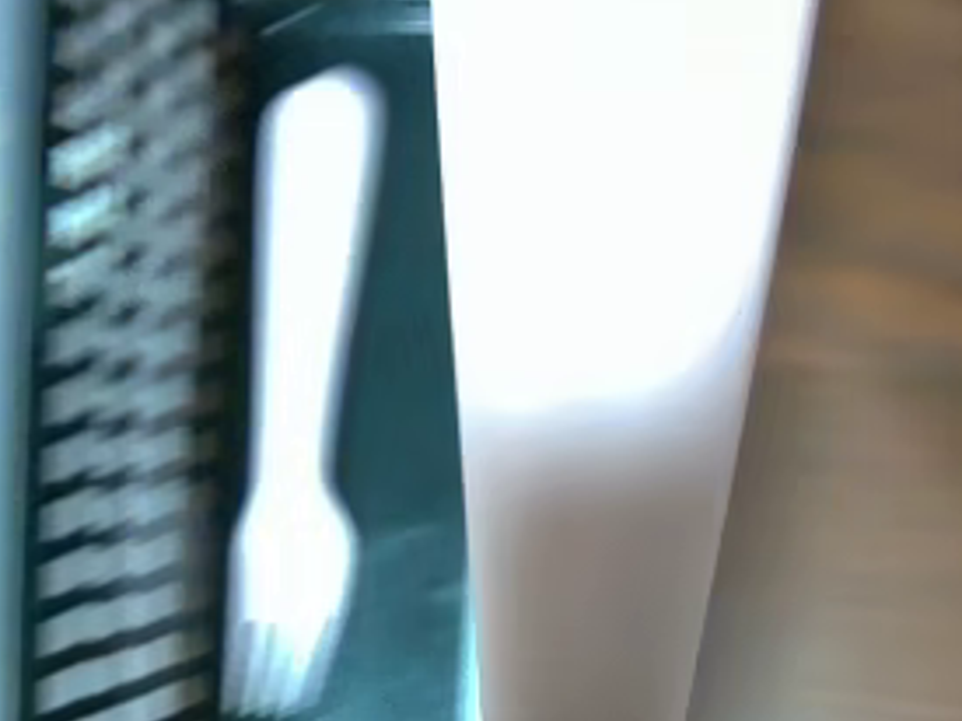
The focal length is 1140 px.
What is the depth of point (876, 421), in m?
0.28
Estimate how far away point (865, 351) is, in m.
0.28
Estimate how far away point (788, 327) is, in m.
0.28
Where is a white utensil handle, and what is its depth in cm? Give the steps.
Location: (330, 113)
Edges: (306, 480), (324, 74)
Size in the image = sqrt((324 - 306)**2 + (480 - 74)**2) = 406 px
Real size ~ 10.1 cm
Depth = focal length * real size / size in the image = 1140 * 10.1 / 406 = 28.4 cm
